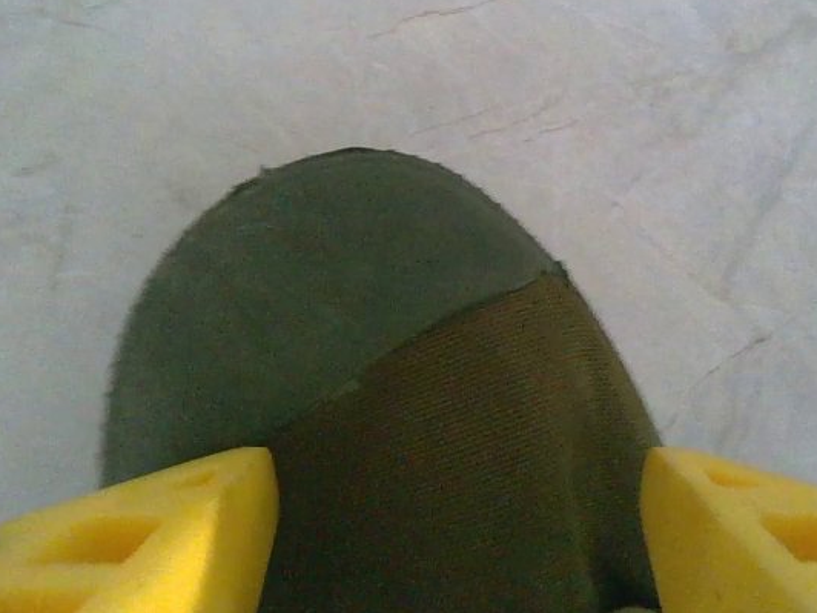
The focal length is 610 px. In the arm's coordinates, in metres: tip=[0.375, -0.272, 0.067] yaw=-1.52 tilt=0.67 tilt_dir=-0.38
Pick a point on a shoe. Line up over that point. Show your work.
Shoe: at (389, 344)
Spot straight below the gripper: (460, 480)
Offset right in the picture ≈ -0.011 m
Offset up in the picture ≈ 0.022 m
Picture right, in the arm's axes = (cos(yaw), sin(yaw)) = (cos(-1.52), sin(-1.52)) = (0.051, -0.999)
Picture up, in the arm's axes = (-sin(yaw), cos(yaw)) = (0.999, 0.051)
Move = offset right × picture right + offset up × picture up = -0.011 × (0.051, -0.999) + 0.022 × (0.999, 0.051) = (0.021, 0.012) m
Goal = tip + move = (0.375, -0.272) + (0.021, 0.012) = (0.396, -0.260) m
Length of the move = √(0.021² + 0.012²) = 0.024 m
Already lined up (within 0.02 m)? 0.024 ≥ 0.02, so no
